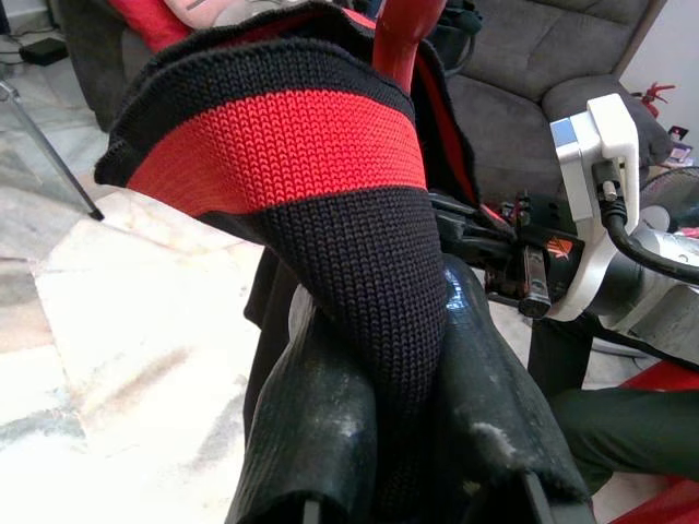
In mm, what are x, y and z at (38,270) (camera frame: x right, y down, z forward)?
(-800, 17, 1123)

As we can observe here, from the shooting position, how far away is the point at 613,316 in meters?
0.263

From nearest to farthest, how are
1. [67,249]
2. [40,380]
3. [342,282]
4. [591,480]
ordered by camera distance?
1. [342,282]
2. [591,480]
3. [40,380]
4. [67,249]

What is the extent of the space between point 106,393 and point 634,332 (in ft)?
3.235

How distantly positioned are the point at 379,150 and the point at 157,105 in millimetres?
32

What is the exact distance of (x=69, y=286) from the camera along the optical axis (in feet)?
3.630

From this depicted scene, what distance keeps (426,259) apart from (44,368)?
1.130 metres

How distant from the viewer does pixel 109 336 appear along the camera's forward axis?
1027 mm

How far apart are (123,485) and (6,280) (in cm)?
62.5

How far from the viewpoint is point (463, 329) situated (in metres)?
0.064

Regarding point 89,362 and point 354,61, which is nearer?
point 354,61

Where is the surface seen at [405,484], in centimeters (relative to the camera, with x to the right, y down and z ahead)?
(0.7, 3.1, 6.2)

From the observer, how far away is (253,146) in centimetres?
5.9

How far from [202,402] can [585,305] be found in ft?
2.934

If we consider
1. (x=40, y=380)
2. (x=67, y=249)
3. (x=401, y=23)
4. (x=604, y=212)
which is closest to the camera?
(x=401, y=23)

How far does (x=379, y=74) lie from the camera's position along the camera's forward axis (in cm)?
6.5

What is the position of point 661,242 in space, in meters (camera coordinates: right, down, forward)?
(0.159, -0.011, 0.226)

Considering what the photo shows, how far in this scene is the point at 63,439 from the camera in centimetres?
85.2

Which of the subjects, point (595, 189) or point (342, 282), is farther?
point (595, 189)

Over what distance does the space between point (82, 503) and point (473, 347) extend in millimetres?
970

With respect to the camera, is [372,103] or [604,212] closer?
[372,103]

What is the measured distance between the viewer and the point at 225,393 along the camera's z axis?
983mm

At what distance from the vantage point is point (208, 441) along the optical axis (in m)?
0.902
